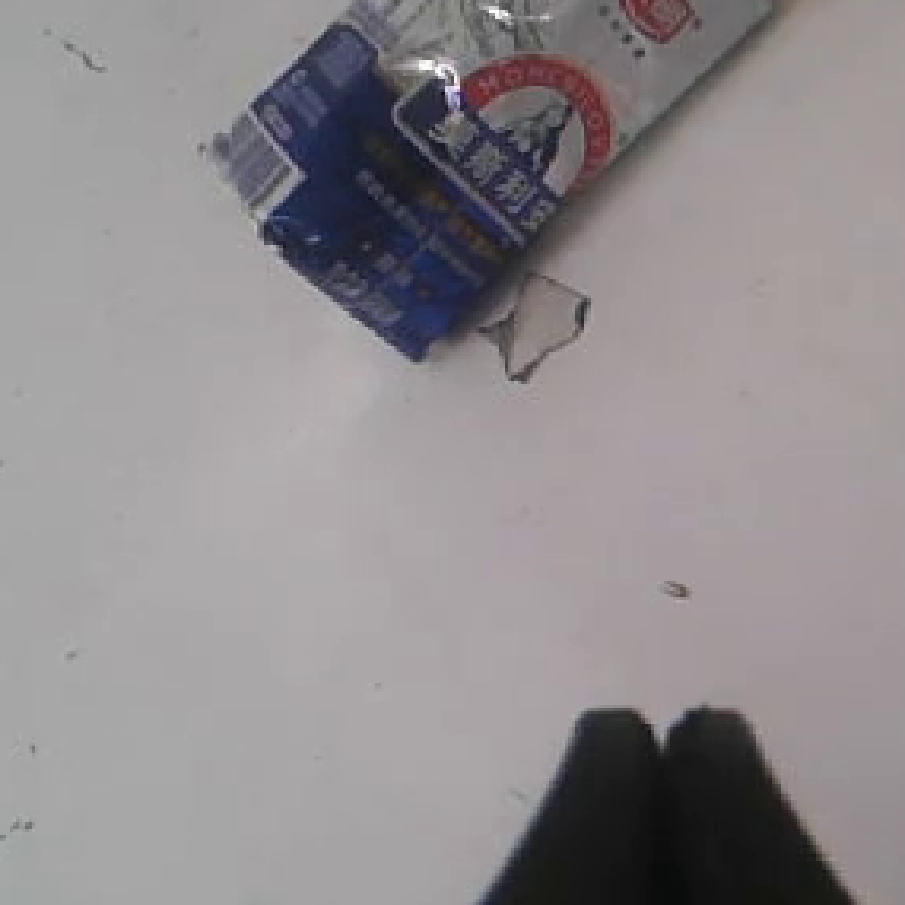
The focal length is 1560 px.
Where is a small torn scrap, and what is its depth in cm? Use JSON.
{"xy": [550, 319], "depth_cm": 29.9}
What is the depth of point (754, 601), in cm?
24.6
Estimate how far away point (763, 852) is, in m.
0.093
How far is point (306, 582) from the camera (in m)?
0.299
